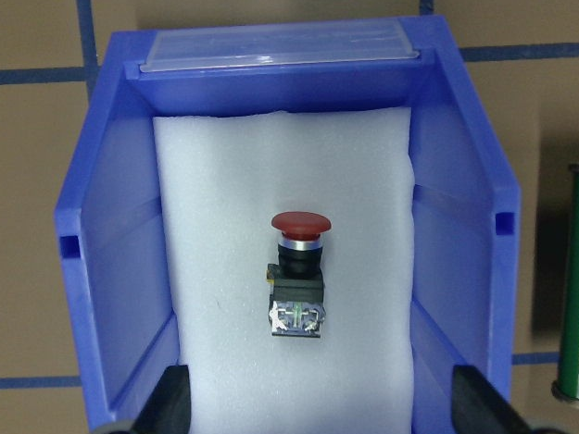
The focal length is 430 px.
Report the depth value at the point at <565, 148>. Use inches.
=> Approx. 12.5 inches.
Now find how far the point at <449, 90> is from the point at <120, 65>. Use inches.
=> Approx. 7.1 inches.
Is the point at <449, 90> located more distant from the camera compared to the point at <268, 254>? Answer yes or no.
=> No.
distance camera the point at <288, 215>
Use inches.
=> Approx. 11.0 inches.
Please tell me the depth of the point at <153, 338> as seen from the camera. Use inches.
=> Approx. 10.4 inches.
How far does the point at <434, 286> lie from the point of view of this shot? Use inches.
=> Approx. 10.3 inches.
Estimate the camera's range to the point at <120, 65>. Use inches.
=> Approx. 9.5 inches.
